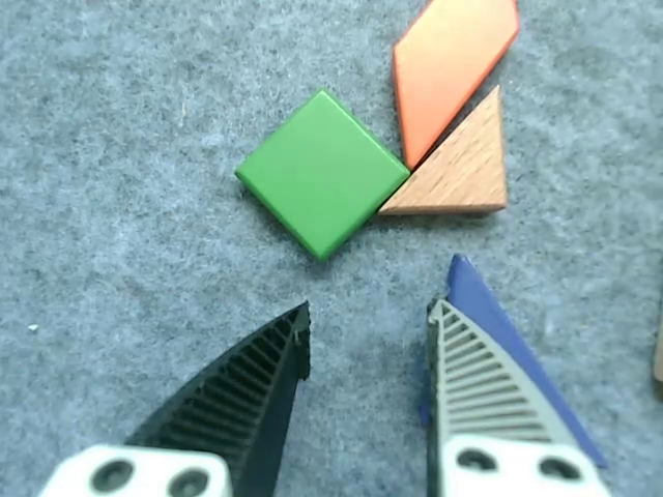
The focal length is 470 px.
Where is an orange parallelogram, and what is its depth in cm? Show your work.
Position in the image: (448, 52)
Edges: (402, 38), (472, 92)
Span in the image = sqrt((472 - 402)^2 + (92 - 38)^2) = 88 px
Actual span: about 2.5 cm
Distance = focal length * actual span / span in the image = 470 * 2.5 / 88 = 13.4 cm
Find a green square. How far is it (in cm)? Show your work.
Position in the image: (321, 173)
Edges: (278, 129), (367, 219)
Span in the image = sqrt((367 - 278)^2 + (219 - 129)^2) = 127 px
Actual span: about 3.5 cm
Distance = focal length * actual span / span in the image = 470 * 3.5 / 127 = 13.0 cm
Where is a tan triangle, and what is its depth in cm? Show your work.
Position in the image: (461, 178)
Edges: (437, 148), (500, 208)
Span in the image = sqrt((500 - 437)^2 + (208 - 148)^2) = 87 px
Actual span: about 2.4 cm
Distance = focal length * actual span / span in the image = 470 * 2.4 / 87 = 13.0 cm
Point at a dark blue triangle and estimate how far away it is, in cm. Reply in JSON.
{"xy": [470, 295], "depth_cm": 12.4}
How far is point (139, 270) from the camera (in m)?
0.136
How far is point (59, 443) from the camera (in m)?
0.133
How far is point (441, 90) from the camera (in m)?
0.129
